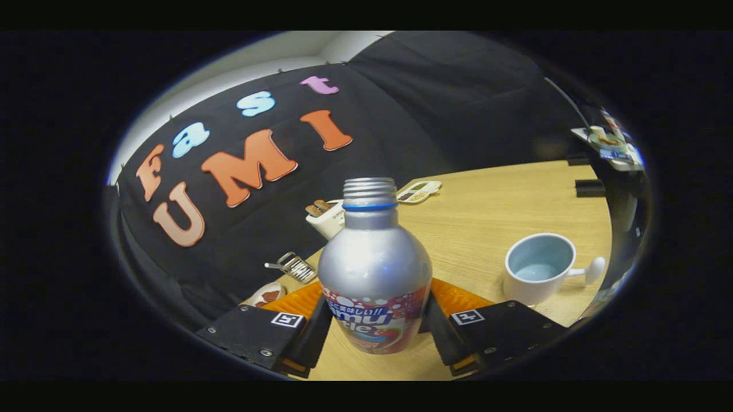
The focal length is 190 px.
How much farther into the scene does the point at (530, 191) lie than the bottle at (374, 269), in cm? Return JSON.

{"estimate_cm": 18.5}

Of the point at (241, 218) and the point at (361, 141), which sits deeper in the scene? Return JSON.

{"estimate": "point at (361, 141)"}

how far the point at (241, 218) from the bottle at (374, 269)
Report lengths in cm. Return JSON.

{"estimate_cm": 66.3}

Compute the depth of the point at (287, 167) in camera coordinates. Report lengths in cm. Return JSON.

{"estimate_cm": 58.7}

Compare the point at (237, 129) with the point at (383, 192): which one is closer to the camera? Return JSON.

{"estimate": "point at (383, 192)"}

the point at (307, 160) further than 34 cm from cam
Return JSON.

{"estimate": true}

